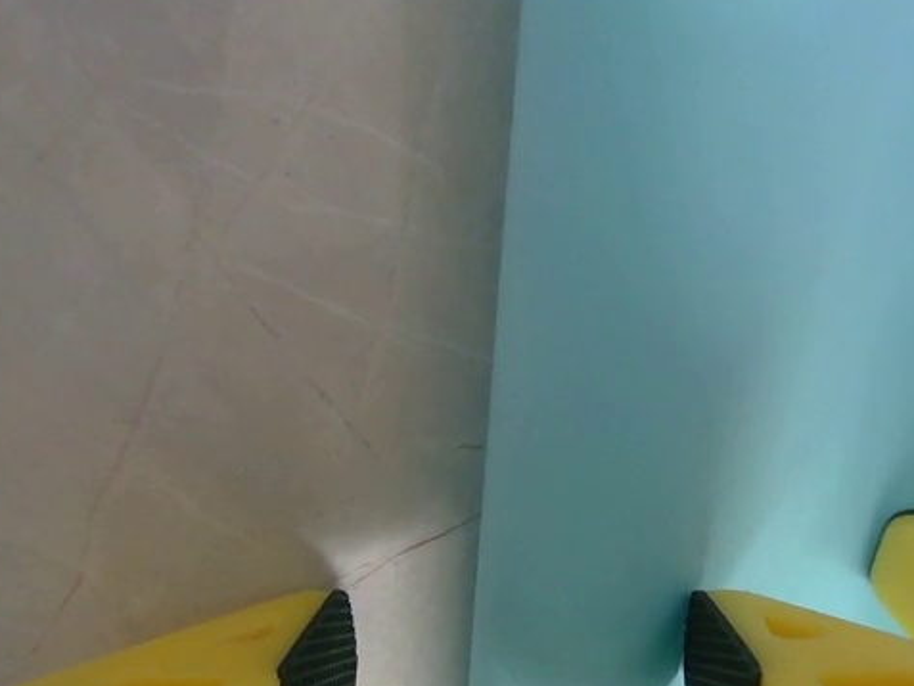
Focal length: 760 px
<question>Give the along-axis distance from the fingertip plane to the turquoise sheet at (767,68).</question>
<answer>Approximately 31 millimetres.</answer>
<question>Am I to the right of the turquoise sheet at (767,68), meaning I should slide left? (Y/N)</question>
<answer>N</answer>
